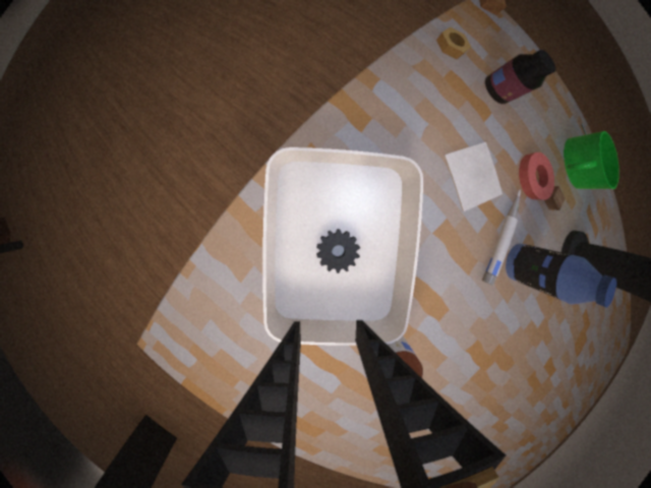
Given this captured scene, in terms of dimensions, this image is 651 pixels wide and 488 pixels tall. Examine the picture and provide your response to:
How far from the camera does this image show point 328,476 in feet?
3.66

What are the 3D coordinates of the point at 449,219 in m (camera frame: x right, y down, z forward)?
(0.143, -0.029, 0.259)

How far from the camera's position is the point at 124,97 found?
2.481 feet

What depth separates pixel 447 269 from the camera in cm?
26.8

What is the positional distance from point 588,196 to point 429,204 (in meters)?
0.38

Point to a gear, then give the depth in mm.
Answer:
[342, 258], 245 mm

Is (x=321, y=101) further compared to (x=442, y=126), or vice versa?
(x=321, y=101)

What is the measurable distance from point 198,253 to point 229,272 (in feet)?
0.14

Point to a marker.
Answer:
[502, 243]

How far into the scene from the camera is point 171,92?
0.78 m

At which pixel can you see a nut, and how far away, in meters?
(450, 47), 0.211 meters

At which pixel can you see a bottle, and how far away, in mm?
(559, 275), 175 mm

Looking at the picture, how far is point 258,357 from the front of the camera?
0.903ft

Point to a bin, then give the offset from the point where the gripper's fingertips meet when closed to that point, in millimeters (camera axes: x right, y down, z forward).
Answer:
[355, 207], offset (29, -96, 94)

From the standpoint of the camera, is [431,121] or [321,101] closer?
[431,121]

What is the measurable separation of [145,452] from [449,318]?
1.71 meters

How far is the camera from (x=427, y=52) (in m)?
0.23

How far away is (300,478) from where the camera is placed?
3.658 ft

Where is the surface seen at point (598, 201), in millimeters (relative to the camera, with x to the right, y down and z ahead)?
(545, -84, 266)

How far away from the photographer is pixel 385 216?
0.25 metres

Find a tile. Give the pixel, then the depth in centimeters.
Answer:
[473,175], 25.0 centimeters

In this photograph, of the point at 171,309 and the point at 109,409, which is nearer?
the point at 171,309

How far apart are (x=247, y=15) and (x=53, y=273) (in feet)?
6.04
